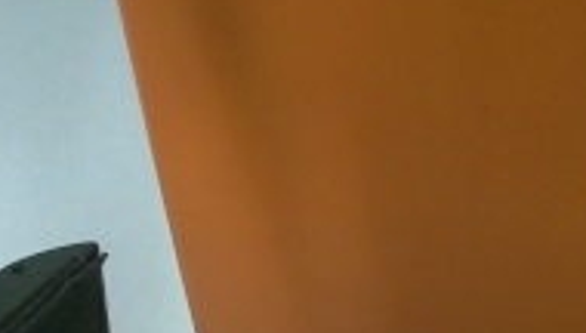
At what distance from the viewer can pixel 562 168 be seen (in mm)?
69

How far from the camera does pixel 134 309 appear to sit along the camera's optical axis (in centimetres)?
18.6

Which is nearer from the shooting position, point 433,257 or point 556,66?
point 556,66

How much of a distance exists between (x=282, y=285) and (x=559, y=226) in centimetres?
4.2

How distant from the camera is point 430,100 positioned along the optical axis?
6.9cm

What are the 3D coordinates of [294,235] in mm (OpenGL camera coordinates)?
(0, -9, -90)

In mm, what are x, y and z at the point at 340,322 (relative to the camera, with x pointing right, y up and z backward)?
(7, -24, -102)

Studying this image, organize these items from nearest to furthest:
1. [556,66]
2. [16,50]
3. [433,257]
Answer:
1. [556,66]
2. [433,257]
3. [16,50]

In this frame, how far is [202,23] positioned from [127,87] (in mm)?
153

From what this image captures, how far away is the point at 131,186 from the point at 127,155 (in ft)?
0.034

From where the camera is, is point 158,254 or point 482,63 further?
point 158,254

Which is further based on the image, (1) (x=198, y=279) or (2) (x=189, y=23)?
(1) (x=198, y=279)

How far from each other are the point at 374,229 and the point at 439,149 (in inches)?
0.65

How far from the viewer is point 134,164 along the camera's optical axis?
8.09 inches

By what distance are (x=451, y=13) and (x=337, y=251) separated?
1.54 inches

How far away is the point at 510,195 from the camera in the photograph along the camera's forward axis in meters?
0.074

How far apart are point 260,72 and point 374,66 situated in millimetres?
12

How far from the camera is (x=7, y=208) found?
20.0 centimetres

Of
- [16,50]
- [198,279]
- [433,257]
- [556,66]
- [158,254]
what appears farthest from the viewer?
[16,50]

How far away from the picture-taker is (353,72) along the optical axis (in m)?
0.069

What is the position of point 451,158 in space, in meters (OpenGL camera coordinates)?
(0.018, 0.001, -0.073)

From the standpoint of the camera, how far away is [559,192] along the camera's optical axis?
0.235 ft

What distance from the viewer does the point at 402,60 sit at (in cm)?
6.6
